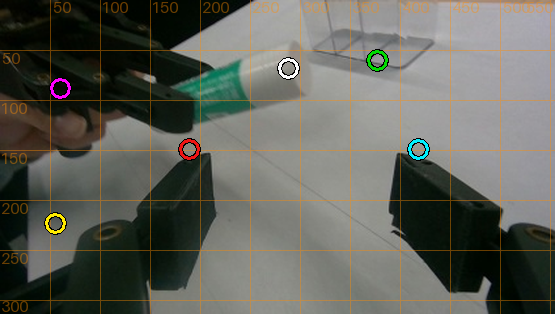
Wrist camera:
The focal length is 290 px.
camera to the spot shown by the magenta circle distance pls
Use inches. Around 5.4 inches.
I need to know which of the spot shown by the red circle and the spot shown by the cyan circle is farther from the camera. The spot shown by the red circle.
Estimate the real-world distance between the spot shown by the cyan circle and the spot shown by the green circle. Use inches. Around 4.9 inches.
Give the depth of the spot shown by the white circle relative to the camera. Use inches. Around 5.0 inches.
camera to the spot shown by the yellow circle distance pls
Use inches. Around 10.5 inches.
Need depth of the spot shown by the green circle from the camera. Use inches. Around 11.2 inches.
